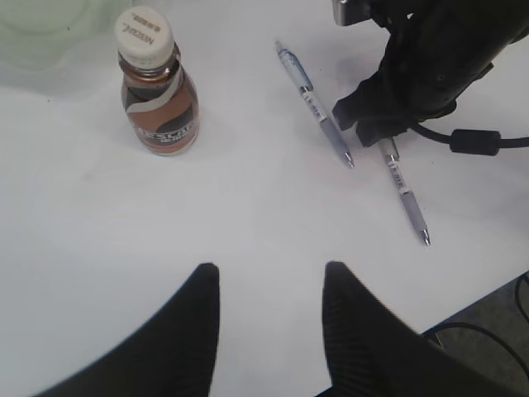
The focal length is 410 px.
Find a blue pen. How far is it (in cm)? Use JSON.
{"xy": [294, 69], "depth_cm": 41.5}
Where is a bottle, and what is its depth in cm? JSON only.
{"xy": [159, 94], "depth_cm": 27.7}
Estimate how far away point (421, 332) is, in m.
0.39
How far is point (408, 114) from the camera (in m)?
0.31
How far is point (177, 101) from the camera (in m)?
0.29
